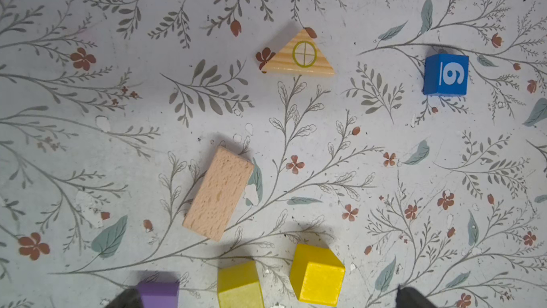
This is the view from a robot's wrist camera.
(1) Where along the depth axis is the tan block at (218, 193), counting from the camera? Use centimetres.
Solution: Close to 19.6 cm.
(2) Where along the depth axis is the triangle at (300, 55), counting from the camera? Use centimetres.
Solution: Close to 19.8 cm.
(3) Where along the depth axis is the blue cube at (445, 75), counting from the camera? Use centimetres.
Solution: Close to 21.9 cm.
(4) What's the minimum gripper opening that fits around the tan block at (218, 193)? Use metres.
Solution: About 0.029 m across.
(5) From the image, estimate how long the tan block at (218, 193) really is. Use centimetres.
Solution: It's 6.0 cm long.
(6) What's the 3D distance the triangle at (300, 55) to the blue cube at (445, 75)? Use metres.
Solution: Looks like 0.123 m.
